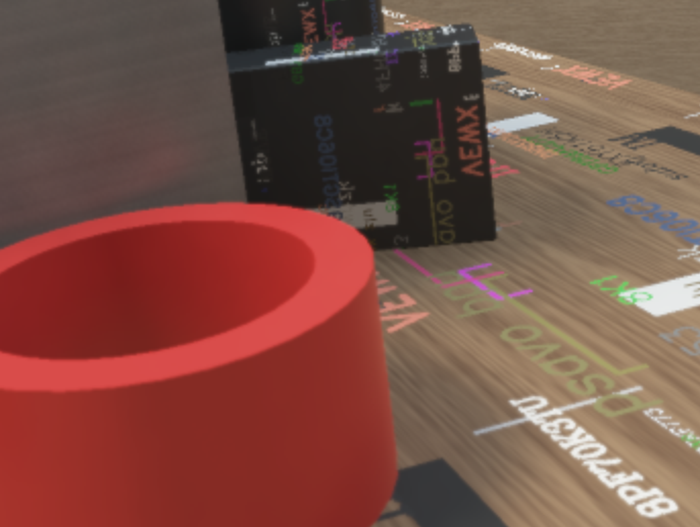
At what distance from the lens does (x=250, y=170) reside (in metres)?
0.39

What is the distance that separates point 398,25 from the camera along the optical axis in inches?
29.91

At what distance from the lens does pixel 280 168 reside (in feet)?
1.27

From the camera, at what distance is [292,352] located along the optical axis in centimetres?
22.6

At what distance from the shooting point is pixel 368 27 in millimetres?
422

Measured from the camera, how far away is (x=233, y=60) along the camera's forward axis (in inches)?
15.33

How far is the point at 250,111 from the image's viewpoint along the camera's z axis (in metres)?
0.38

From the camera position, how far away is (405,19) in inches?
30.58

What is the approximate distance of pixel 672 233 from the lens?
0.39 m
